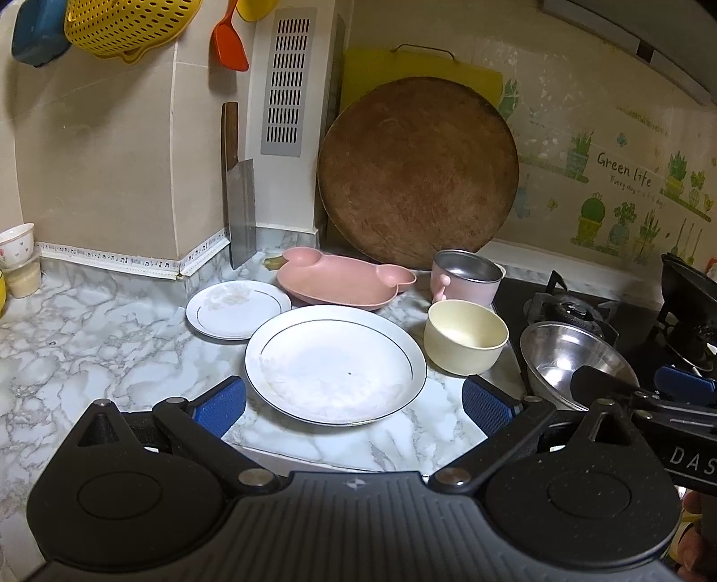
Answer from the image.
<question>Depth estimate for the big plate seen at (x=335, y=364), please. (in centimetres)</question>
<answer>Looks like 40.5 centimetres.</answer>
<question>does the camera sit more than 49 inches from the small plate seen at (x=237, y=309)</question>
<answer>No.</answer>
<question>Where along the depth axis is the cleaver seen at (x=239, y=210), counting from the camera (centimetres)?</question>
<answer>Close to 59.2 centimetres.</answer>
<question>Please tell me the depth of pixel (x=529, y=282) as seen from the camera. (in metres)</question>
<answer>Pixel (x=529, y=282) sits about 0.704 metres away.</answer>
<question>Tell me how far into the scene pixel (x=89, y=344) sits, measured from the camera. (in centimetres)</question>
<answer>I'd say 37.2 centimetres.</answer>
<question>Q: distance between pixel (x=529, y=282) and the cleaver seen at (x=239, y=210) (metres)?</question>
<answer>Looks like 0.646 metres.</answer>
